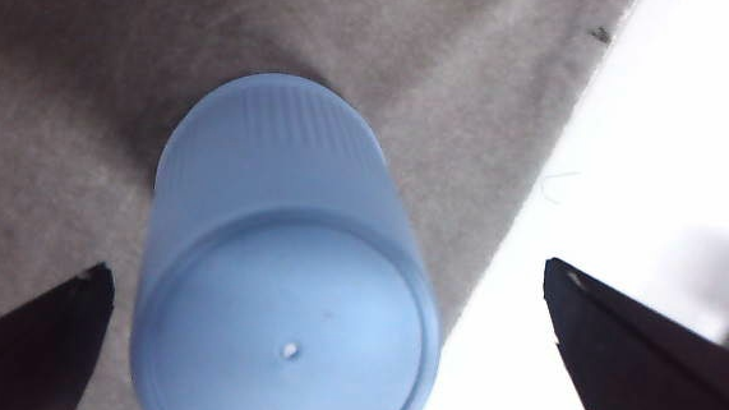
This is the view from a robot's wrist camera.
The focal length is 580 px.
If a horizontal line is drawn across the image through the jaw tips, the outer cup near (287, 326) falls below it.
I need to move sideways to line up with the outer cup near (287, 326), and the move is 0.8 cm to the left.
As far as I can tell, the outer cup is 10.3 cm from the camera.
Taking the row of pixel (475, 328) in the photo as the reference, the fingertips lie above it.
